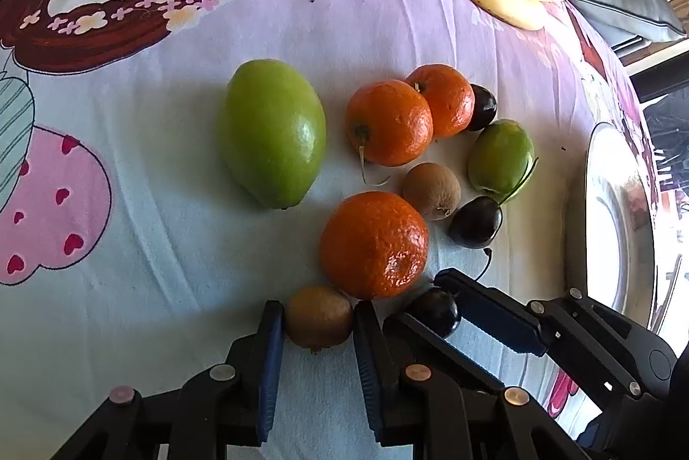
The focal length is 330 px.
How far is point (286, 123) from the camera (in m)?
0.10
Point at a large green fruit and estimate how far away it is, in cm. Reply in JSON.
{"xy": [271, 132], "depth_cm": 10.0}
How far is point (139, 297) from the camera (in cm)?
10.5
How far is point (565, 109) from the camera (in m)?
0.21
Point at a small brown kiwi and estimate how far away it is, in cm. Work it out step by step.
Position in the image: (317, 318)
Opposite edges: (284, 320), (351, 317)
Apparent span = sqrt((351 - 284)^2 + (320 - 317)^2) = 67 px
Real span: about 2.4 cm
Depth = focal length * real span / apparent span = 330 * 2.4 / 67 = 11.8 cm
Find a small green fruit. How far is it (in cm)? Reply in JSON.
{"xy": [501, 154], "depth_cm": 14.4}
